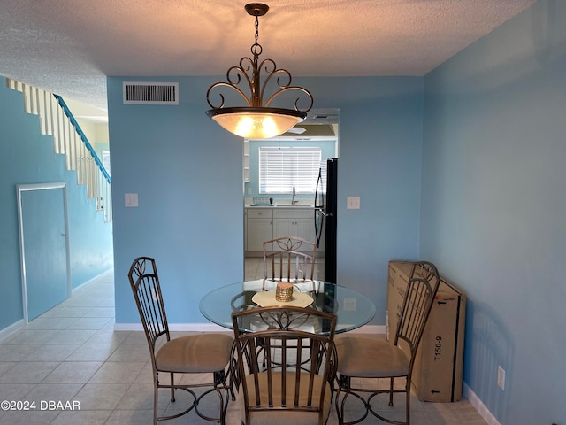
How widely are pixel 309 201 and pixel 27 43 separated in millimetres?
5319

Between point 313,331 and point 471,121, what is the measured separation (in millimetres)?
1680

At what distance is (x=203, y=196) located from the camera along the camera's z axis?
375 cm

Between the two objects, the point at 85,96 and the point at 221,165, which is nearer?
the point at 221,165

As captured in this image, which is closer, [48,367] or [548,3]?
[548,3]

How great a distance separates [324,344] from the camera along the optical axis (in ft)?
6.73

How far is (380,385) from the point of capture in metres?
2.86

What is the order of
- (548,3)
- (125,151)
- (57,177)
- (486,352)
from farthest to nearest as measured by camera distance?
(57,177) > (125,151) > (486,352) > (548,3)

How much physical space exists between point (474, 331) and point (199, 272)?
2343 mm

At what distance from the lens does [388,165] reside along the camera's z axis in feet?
12.1

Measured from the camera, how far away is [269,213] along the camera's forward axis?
6809mm

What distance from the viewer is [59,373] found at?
3008 millimetres

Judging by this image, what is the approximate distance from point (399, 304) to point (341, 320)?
3.86ft

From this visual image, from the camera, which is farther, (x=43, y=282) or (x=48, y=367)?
(x=43, y=282)

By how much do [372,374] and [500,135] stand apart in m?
1.48

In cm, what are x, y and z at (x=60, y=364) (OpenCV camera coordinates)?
(-170, 116, 315)

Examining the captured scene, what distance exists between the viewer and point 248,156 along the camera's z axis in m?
7.38

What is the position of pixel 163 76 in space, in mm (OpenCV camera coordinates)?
(-1053, -1193, 3619)

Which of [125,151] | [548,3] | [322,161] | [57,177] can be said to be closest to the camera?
[548,3]

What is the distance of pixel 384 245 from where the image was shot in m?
3.76

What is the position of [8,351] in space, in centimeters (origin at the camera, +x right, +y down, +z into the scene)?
(-226, 114, 339)

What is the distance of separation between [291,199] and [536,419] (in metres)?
5.75

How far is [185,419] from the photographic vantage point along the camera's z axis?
2.45 meters
